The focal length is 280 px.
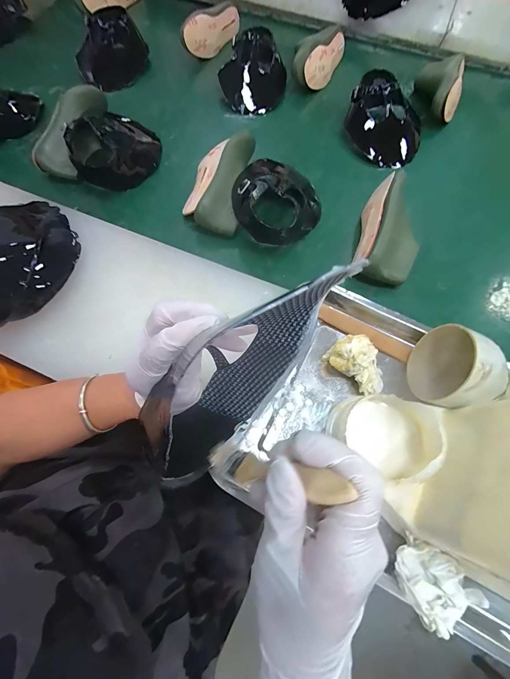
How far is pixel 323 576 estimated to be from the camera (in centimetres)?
12.6

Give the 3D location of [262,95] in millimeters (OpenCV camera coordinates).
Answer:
(16, -538, 616)

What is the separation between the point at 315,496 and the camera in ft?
0.47

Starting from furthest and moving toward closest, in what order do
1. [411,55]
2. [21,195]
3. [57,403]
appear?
[411,55] → [21,195] → [57,403]

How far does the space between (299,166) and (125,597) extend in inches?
28.72

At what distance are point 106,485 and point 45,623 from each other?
17.1 centimetres

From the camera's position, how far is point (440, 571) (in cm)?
25.3

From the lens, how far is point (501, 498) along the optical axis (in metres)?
0.19

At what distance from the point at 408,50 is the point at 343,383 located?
3.009ft

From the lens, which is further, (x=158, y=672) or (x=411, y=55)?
(x=411, y=55)

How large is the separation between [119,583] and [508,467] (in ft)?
1.25

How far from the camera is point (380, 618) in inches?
36.48

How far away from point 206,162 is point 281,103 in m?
0.28

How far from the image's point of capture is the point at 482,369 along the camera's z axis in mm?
267

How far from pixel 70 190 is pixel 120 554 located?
0.64m

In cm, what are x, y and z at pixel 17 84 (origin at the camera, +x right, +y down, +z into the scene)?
(-56.5, -60.8, 66.7)

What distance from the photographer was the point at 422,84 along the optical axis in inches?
24.38

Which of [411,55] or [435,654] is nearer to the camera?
[411,55]

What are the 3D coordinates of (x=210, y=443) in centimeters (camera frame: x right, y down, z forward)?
(-4.1, 9.4, 25.4)

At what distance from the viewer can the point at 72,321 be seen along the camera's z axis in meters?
0.39

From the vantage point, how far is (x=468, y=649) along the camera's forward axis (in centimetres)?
84.3

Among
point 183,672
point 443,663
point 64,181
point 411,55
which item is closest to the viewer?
point 183,672

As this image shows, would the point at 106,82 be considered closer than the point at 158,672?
No
